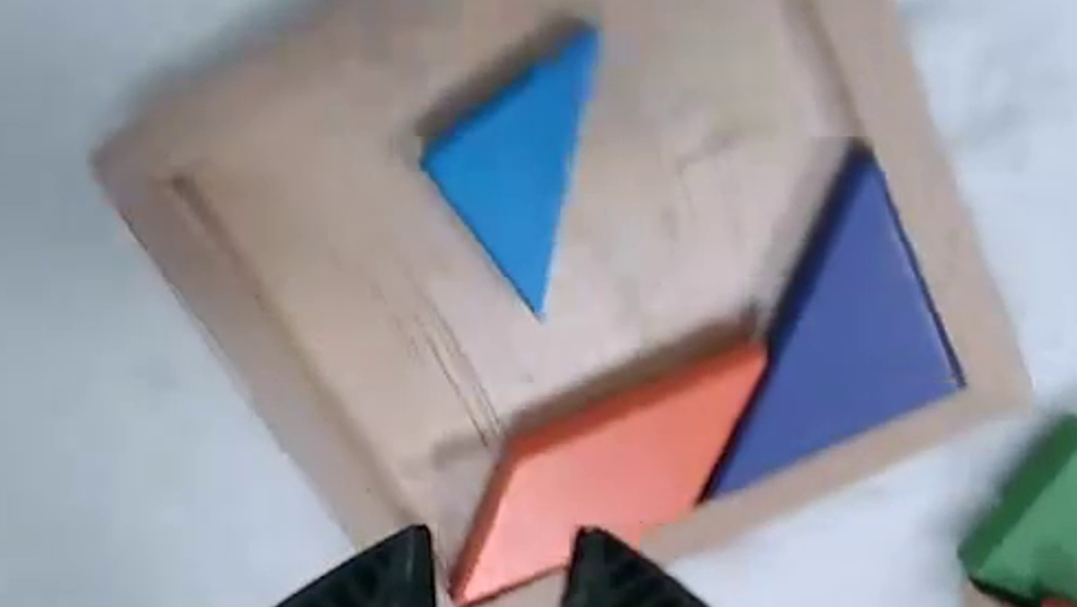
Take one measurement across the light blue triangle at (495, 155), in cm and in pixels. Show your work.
Physical size ≈ 2.4 cm
Opposite edges: (426, 141), (572, 172)
Size in the image = √((572 - 426)² + (172 - 141)²) = 149 px
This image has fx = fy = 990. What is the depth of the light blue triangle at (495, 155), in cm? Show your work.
Distance = focal length · physical size / size in the image = 990 · 2.4 / 149 = 15.9 cm
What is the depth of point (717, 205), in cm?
16.9
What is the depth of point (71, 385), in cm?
18.4
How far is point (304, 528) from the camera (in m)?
0.196
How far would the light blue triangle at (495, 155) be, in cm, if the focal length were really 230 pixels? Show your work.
Distance = focal length · physical size / size in the image = 230 · 2.4 / 149 = 3.7 cm
